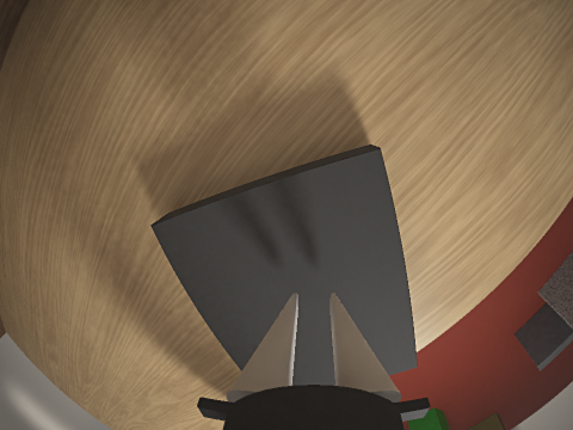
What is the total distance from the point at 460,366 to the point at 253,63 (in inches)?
72.96

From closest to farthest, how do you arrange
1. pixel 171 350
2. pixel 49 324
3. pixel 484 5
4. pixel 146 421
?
pixel 484 5, pixel 171 350, pixel 49 324, pixel 146 421

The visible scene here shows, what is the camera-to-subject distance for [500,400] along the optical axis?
1371 millimetres

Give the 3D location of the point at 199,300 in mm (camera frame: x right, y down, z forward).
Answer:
(-71, 69, 195)

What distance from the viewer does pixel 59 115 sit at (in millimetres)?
185

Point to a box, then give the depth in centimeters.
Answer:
(301, 253), 17.0 centimeters

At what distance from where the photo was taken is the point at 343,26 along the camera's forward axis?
14.3 cm

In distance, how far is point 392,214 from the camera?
0.15 meters

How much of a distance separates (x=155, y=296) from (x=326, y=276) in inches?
7.24

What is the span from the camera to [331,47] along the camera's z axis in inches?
5.88

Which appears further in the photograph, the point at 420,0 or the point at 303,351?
the point at 303,351

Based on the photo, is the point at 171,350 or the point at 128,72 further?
the point at 171,350

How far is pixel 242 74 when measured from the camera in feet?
0.53

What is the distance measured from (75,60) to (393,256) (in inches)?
13.29

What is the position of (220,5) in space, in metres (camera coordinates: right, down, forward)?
(-0.054, -0.155, 0.144)

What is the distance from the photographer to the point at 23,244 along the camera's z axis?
259 millimetres

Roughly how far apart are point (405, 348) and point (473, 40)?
0.27 metres

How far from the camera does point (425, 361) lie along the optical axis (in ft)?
3.85
